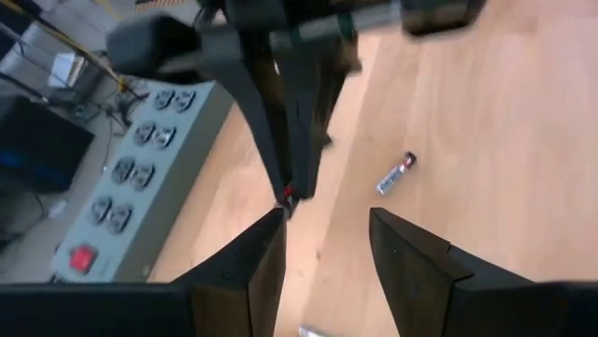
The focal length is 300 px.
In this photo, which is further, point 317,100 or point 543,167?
point 543,167

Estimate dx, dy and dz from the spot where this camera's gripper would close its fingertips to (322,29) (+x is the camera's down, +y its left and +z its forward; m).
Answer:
(-0.080, 0.001, 0.020)

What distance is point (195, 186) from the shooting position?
0.355m

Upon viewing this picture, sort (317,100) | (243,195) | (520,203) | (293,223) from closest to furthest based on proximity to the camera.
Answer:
(317,100) < (520,203) < (293,223) < (243,195)

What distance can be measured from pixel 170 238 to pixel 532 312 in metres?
0.347

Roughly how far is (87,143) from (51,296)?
2.608 meters

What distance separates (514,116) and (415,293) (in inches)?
9.53

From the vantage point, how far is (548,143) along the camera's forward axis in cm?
22.9

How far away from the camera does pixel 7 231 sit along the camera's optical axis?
6.479ft

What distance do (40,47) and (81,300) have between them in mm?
3436

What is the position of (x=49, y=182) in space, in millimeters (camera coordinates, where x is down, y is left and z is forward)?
(68, 1633, 1942)

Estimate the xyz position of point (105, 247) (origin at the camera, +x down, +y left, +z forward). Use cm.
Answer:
(7.8, 20.2, 30.8)

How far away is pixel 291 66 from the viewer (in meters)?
0.137

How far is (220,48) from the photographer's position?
0.145m

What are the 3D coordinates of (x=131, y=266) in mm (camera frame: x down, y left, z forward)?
(95, 171, 301)

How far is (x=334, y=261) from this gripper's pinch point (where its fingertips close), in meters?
0.155

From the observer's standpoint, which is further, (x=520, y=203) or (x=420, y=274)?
(x=520, y=203)

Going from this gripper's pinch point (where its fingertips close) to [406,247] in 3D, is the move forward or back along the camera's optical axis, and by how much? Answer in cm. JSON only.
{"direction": "back", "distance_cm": 3.4}

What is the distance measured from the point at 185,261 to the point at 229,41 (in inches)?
9.63

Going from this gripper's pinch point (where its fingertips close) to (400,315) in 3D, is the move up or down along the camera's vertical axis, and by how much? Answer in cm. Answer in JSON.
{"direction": "down", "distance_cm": 2.0}

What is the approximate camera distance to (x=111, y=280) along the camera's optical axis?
28.7cm

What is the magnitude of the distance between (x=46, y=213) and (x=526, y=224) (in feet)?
8.080

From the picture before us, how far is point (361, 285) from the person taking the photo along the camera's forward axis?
0.236m

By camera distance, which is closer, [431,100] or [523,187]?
[523,187]

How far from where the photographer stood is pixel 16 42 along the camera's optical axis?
2357mm

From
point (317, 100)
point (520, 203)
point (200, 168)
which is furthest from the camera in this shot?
point (200, 168)

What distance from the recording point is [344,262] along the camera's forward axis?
249 millimetres
